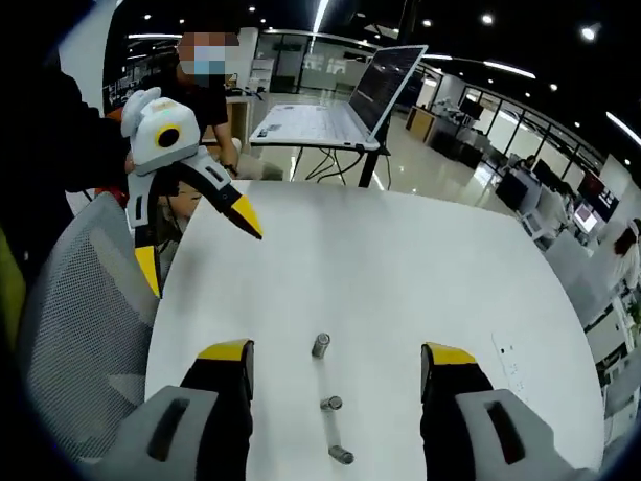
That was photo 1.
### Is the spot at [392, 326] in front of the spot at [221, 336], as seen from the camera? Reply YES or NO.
NO.

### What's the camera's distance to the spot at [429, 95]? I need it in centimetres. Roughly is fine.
The spot at [429, 95] is at a depth of 446cm.

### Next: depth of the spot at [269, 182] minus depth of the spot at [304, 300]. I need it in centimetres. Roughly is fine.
Along the viewing axis, the spot at [269, 182] lies beyond the spot at [304, 300] by 22cm.

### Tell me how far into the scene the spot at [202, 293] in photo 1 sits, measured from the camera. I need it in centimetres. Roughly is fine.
The spot at [202, 293] in photo 1 appears at a camera distance of 29cm.

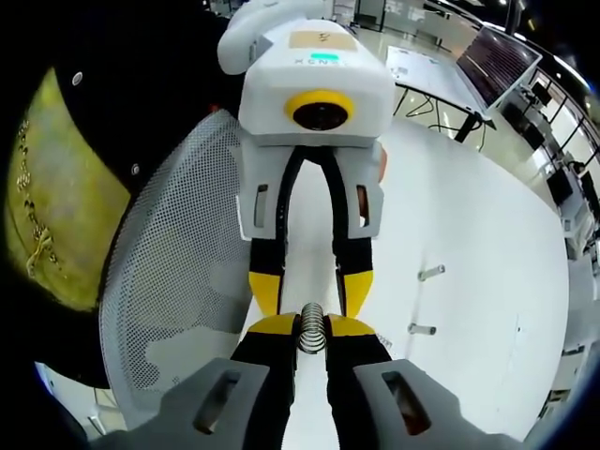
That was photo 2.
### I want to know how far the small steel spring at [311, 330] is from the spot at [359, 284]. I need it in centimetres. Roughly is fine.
The distance of the small steel spring at [311, 330] from the spot at [359, 284] is about 4cm.

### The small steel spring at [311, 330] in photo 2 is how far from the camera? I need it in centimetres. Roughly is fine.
From the lens, the small steel spring at [311, 330] in photo 2 is about 10cm away.

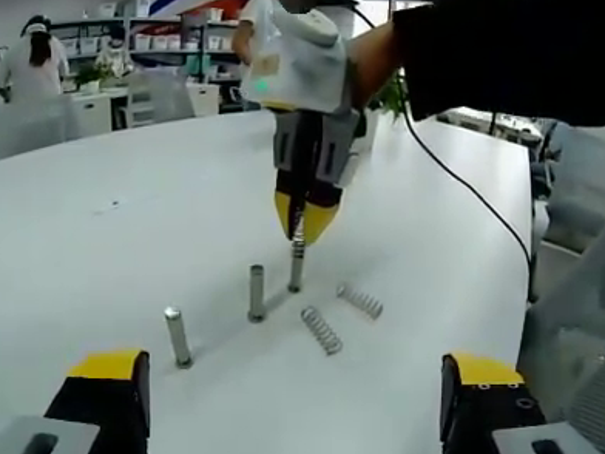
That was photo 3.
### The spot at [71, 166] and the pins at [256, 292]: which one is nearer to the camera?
Looking at the spot at [71, 166] and the pins at [256, 292], what sits nearer the lens is the pins at [256, 292].

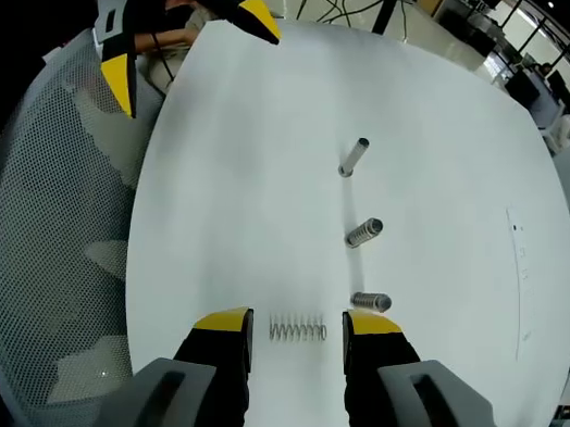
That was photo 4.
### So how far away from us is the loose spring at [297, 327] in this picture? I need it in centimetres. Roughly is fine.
In camera coordinates, the loose spring at [297, 327] has a depth of 20cm.

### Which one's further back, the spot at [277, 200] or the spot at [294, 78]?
Checking the spot at [277, 200] against the spot at [294, 78], the farther from the camera turns out to be the spot at [294, 78].

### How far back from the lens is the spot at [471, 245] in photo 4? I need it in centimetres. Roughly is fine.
Measured from the camera, the spot at [471, 245] in photo 4 is 24cm away.

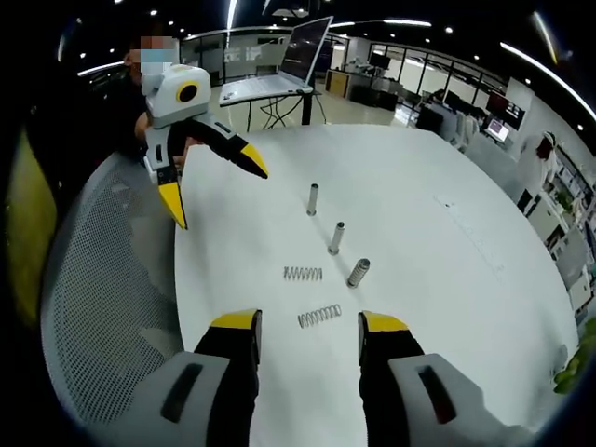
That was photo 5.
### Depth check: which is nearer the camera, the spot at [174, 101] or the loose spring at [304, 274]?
Weighing the spot at [174, 101] against the loose spring at [304, 274] for camera distance, the nearer is the spot at [174, 101].

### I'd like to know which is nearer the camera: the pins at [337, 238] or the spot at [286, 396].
From the camera's viewpoint, the closer of the pins at [337, 238] and the spot at [286, 396] is the spot at [286, 396].

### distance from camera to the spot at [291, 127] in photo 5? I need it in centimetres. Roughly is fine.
Measured from the camera, the spot at [291, 127] in photo 5 is 62cm away.

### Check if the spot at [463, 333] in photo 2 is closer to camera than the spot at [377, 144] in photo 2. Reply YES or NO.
NO.

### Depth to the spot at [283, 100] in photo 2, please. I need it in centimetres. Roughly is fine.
From the lens, the spot at [283, 100] in photo 2 is about 6cm away.

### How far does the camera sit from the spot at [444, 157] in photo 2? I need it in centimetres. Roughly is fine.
Judging by eye, the spot at [444, 157] in photo 2 is 38cm from the camera.

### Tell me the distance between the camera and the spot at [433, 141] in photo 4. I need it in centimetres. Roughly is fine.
The spot at [433, 141] in photo 4 has a depth from the camera of 29cm.

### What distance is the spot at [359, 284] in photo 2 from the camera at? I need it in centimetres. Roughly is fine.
Relative to the camera, the spot at [359, 284] in photo 2 sits at a depth of 13cm.

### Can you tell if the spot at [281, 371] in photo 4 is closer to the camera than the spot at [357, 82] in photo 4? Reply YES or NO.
YES.

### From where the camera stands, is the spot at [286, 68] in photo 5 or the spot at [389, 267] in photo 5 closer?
Between the spot at [389, 267] in photo 5 and the spot at [286, 68] in photo 5, the nearer to the camera turns out to be the spot at [389, 267] in photo 5.

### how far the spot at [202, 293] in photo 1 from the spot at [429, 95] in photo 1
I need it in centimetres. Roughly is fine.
The 3D distance between the spot at [202, 293] in photo 1 and the spot at [429, 95] in photo 1 comes to 651cm.

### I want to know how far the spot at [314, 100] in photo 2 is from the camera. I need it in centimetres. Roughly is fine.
The camera's distance to the spot at [314, 100] in photo 2 comes out to 6cm.

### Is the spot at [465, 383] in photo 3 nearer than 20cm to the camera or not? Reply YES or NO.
YES.

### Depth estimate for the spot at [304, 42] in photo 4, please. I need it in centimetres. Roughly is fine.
Along the camera's viewing axis, the spot at [304, 42] in photo 4 is 35cm out.

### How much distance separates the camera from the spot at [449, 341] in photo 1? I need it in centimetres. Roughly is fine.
Measured from the camera, the spot at [449, 341] in photo 1 is 29cm away.

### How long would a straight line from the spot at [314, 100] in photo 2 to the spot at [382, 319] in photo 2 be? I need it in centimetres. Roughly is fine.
The distance of the spot at [314, 100] in photo 2 from the spot at [382, 319] in photo 2 is about 28cm.

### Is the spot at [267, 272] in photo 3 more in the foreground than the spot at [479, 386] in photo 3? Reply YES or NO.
NO.

